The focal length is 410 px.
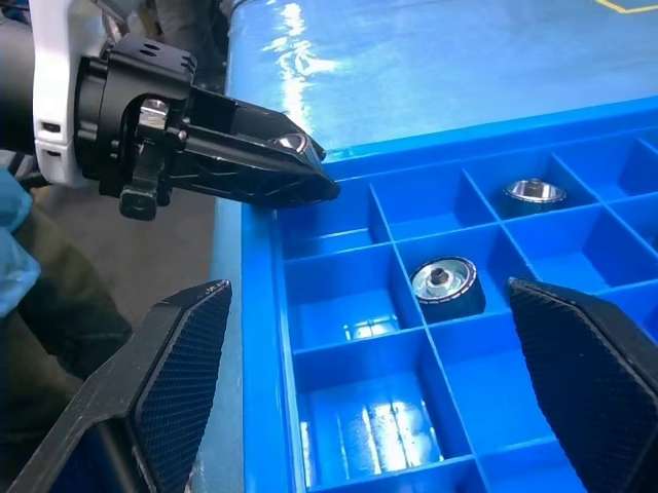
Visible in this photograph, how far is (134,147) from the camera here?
0.157 metres

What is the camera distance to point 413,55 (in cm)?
46.0

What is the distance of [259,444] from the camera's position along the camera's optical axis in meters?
0.129

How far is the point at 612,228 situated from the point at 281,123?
6.87 inches

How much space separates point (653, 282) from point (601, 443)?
14.1 cm

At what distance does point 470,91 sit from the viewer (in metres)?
0.386

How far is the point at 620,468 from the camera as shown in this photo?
0.213 feet

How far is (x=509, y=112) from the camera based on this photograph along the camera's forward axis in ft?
1.151

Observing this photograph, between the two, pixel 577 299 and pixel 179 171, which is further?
pixel 179 171

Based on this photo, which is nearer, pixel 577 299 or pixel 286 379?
pixel 577 299

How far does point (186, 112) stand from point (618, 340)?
0.532ft

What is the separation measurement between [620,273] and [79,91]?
0.845 ft

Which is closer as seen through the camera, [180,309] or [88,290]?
[180,309]

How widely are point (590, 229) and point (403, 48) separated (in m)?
0.347

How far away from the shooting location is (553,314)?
0.083 m

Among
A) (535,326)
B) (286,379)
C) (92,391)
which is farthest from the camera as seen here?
(286,379)

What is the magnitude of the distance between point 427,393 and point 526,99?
30.0 cm

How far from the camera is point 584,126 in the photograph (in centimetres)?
22.2

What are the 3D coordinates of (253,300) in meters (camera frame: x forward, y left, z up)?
(0.170, 0.030, -0.022)

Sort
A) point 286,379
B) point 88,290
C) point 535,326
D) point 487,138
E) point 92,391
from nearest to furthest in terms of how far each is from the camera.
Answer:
point 92,391 → point 535,326 → point 286,379 → point 487,138 → point 88,290

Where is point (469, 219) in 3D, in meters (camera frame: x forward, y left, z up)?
(0.235, -0.084, 0.016)

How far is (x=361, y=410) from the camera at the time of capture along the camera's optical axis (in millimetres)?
189

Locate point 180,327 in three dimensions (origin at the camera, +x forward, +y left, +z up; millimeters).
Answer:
(75, 27, -15)
